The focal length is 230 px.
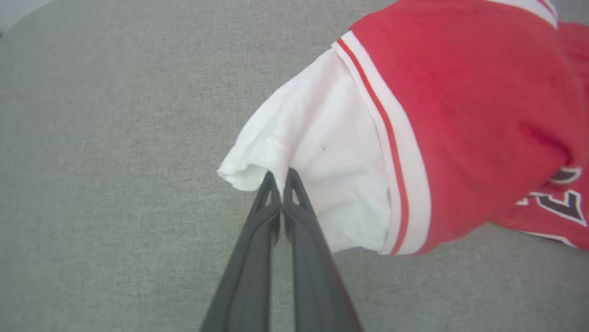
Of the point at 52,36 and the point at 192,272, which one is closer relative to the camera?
the point at 192,272

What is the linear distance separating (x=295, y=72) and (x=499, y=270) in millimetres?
199

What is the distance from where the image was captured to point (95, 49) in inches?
8.71

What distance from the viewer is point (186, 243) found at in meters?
0.147

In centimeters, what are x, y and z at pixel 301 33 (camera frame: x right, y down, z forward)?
(0.8, -11.5, 20.5)

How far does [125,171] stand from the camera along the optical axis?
16.7 centimetres

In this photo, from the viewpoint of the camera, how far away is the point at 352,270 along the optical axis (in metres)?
0.137

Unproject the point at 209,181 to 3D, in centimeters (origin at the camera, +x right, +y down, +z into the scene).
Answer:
(-5.9, 1.6, 15.9)

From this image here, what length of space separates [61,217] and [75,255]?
3.3cm

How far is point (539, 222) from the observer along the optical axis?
13.5 cm

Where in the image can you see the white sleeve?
(322,152)

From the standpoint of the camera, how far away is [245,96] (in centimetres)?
18.2

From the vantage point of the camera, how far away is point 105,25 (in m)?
0.237

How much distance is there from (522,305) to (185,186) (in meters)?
0.234

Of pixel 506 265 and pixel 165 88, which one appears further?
pixel 165 88

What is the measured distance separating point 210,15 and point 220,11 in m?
0.010

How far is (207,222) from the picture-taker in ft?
0.492

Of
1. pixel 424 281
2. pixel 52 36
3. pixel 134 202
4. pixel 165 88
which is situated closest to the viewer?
pixel 424 281
